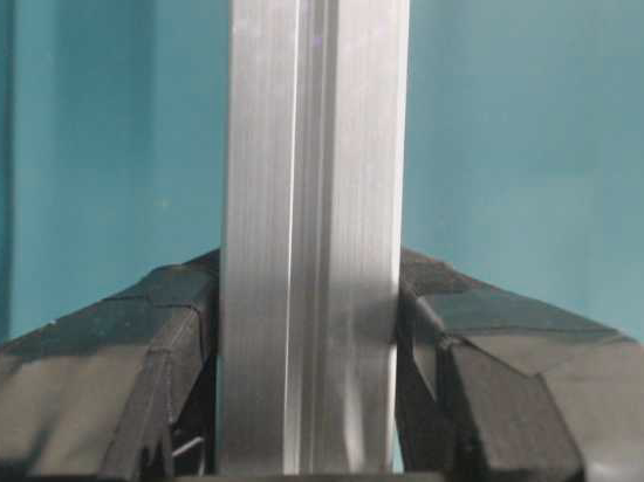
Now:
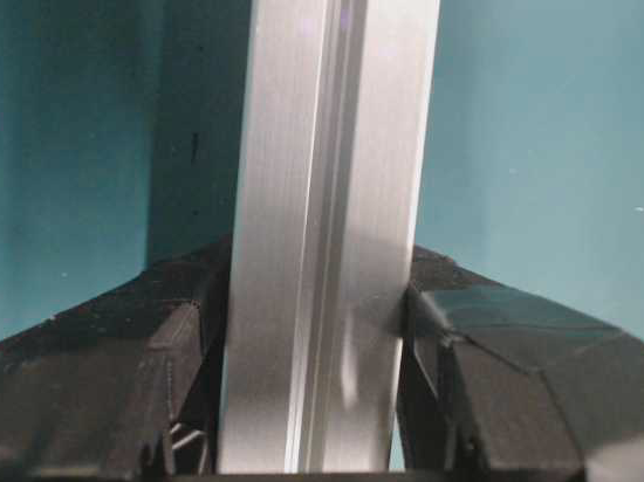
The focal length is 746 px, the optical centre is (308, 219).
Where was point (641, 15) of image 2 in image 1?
[439, 164]
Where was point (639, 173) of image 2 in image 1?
[447, 228]
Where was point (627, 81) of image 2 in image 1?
[437, 190]
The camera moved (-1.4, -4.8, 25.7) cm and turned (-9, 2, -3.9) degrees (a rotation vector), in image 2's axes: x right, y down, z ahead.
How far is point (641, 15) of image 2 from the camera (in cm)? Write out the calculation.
Same point in image 1: (439, 164)
Lens distortion: small
Corrected for the turn = (439, 164) rotated by (9, -2, 3.9) degrees = (423, 53)
Disparity in x = 423 - 641 = -218 px
Pixels from centre = 423 - 308 = 115 px
Depth = (focal length * move right - pixels from centre * move ahead) / disparity = (746 * (-1.4) - 115 * 25.7) / (-218) = (-1044.4 - 2955.5) / (-218) = -3999.9 / (-218) = 18.3 cm
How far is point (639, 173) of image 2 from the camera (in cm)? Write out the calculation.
Same point in image 1: (447, 228)
Lens distortion: small
Corrected for the turn = (447, 228) rotated by (9, -2, 3.9) degrees = (424, 119)
Disparity in x = 424 - 639 = -215 px
Pixels from centre = 424 - 308 = 116 px
Depth = (focal length * move right - pixels from centre * move ahead) / disparity = (746 * (-1.4) - 116 * 25.7) / (-215) = (-1044.4 - 2981.2) / (-215) = -4025.6 / (-215) = 18.7 cm
